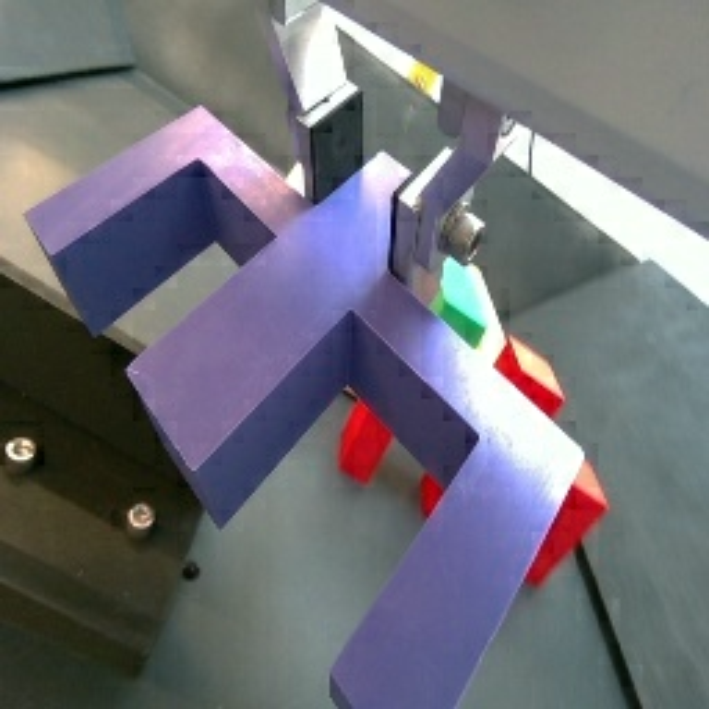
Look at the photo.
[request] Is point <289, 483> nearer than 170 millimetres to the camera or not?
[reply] no
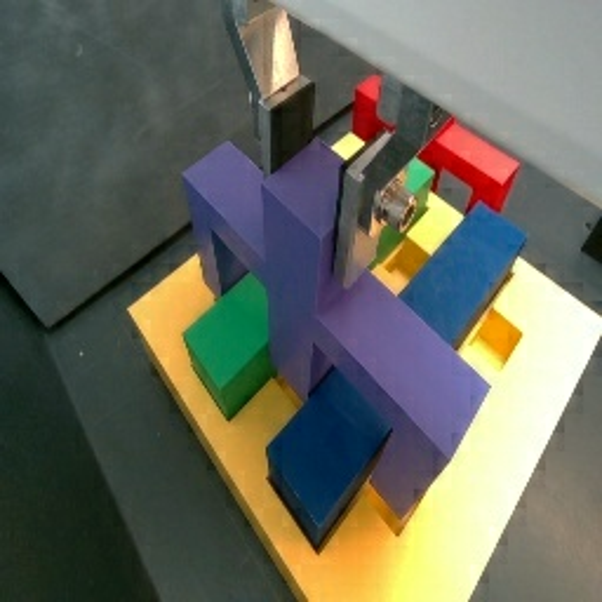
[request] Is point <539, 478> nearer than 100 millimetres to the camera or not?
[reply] no
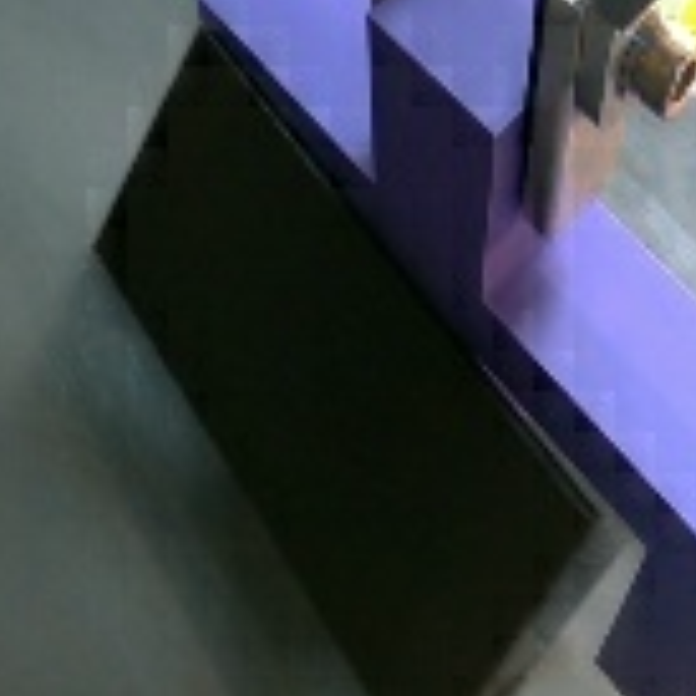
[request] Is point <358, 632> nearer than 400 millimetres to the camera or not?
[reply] yes
